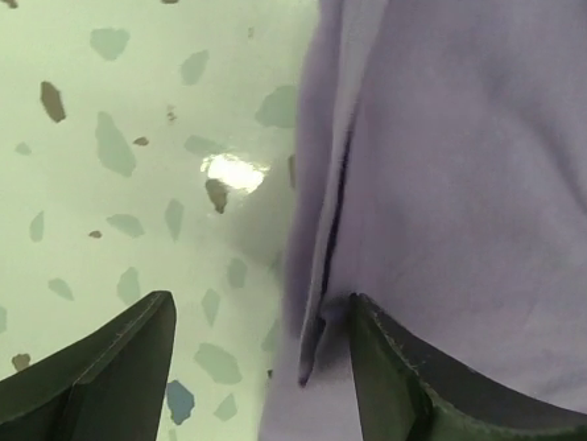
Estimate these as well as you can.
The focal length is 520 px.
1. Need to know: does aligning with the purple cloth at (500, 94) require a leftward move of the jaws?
no
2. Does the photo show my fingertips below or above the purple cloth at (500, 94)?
In the photo, the fingertips are below the purple cloth at (500, 94).
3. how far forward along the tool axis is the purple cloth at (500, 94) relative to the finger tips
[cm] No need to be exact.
The forward offset of the purple cloth at (500, 94) from the gripper's fingertips along the tool axis is 4 centimetres.
